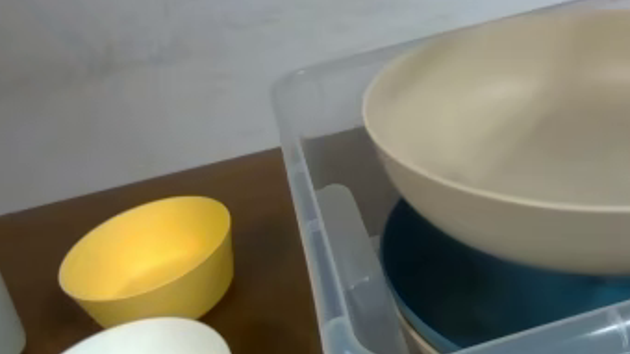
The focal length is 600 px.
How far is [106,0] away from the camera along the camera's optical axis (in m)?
0.575

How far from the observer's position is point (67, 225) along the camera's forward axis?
1.976 feet

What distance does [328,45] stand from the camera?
1.968 feet

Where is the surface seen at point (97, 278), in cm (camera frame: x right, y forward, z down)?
(-15.0, 42.6, 7.1)

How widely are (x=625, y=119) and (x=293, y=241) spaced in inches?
9.95

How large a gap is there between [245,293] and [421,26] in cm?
32.7

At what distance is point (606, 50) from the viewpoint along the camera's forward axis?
0.329 metres

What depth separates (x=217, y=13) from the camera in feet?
1.912

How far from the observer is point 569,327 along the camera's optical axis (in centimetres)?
15.6

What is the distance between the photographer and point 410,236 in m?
0.318

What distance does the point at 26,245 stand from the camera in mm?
582

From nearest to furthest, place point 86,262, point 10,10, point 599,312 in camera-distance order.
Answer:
1. point 599,312
2. point 86,262
3. point 10,10

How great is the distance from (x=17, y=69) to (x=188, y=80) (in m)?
0.161

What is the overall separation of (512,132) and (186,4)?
365mm

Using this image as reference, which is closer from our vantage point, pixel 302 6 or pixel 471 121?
pixel 471 121

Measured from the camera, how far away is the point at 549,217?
200 mm

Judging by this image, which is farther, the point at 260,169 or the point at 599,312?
the point at 260,169

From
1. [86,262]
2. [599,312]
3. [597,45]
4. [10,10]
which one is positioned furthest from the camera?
[10,10]

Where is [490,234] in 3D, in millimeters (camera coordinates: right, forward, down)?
(66, 222, 22)

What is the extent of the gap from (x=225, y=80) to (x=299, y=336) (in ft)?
1.050

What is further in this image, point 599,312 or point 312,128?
point 312,128

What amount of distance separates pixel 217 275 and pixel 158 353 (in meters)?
0.075

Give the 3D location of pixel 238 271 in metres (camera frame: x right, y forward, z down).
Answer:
(-0.057, 0.454, 0.071)
